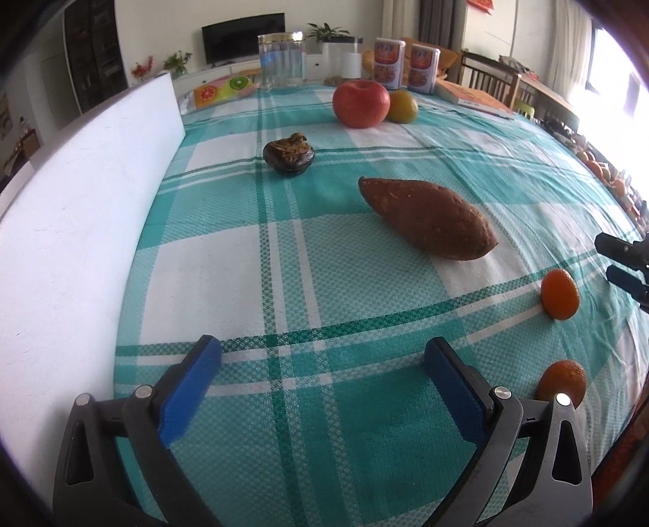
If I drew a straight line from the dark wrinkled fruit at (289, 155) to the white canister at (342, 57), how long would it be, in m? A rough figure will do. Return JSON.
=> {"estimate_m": 0.38}
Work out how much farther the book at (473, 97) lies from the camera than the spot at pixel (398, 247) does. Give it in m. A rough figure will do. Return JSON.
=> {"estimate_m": 0.25}
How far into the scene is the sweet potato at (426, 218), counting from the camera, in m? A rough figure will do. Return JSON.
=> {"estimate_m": 0.13}
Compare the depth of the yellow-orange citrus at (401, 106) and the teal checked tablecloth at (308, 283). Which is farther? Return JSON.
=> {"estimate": "yellow-orange citrus"}
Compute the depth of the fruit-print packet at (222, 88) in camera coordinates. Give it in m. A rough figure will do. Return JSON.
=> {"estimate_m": 0.34}
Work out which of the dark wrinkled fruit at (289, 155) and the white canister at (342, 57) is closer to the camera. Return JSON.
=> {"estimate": "dark wrinkled fruit"}
